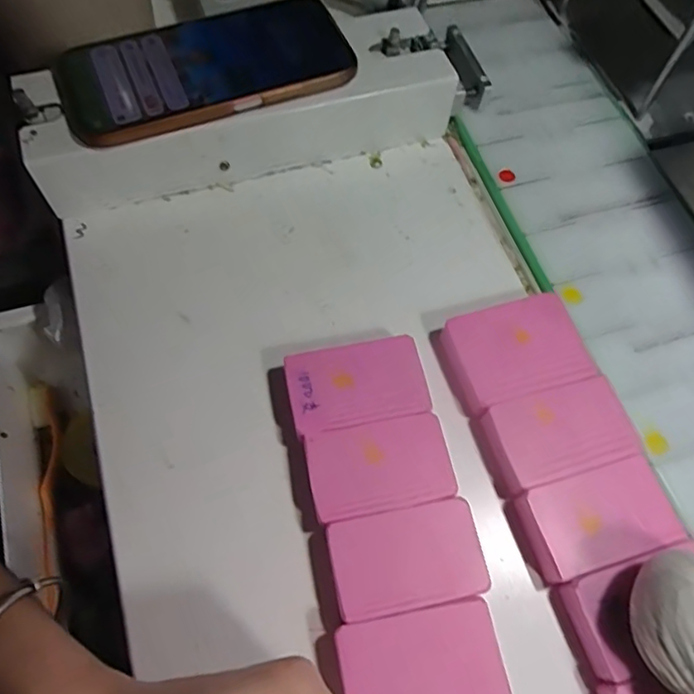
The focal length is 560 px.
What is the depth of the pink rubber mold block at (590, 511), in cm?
26.9
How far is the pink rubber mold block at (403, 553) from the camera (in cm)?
25.9
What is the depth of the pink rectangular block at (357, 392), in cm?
29.4
